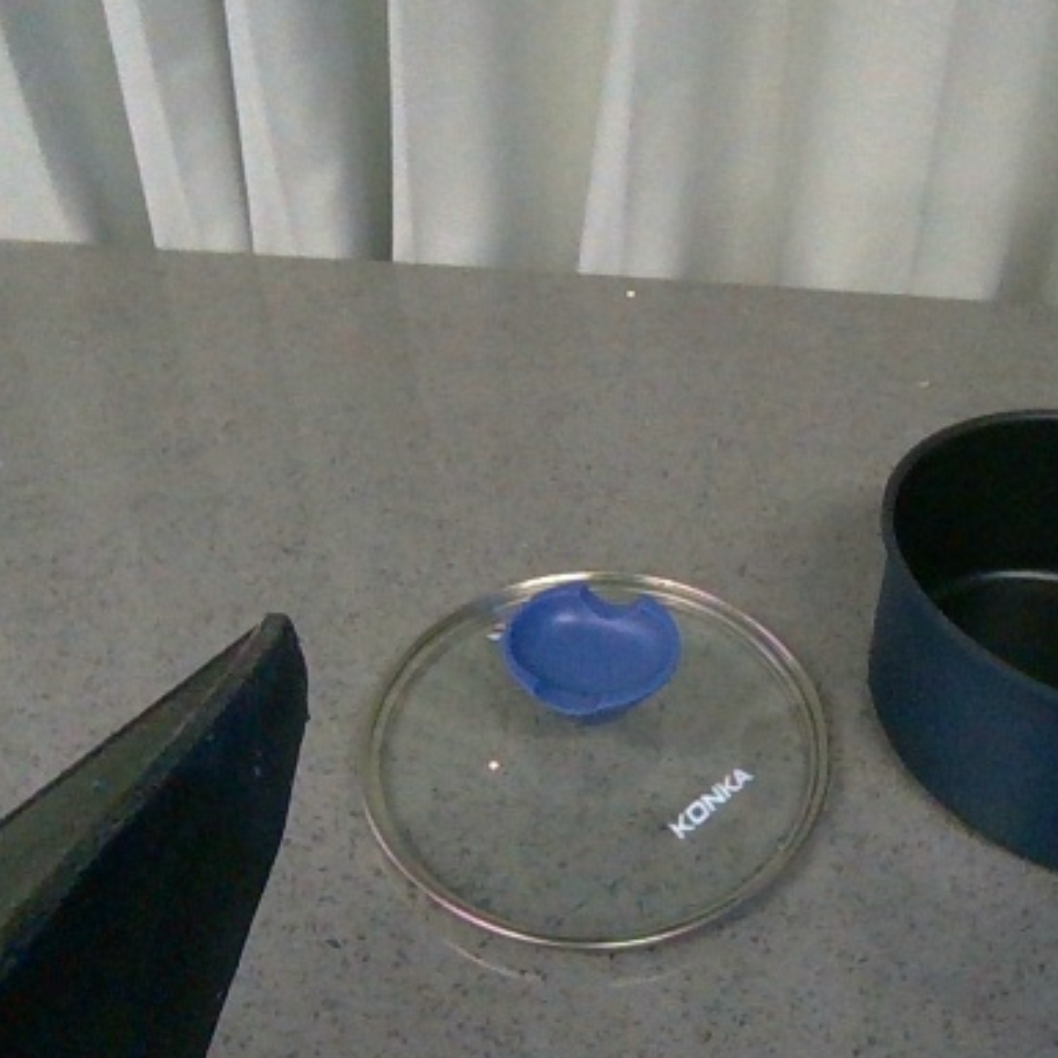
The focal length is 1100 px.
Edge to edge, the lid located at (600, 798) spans 16.5 cm.
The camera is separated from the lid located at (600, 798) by 38.1 cm.
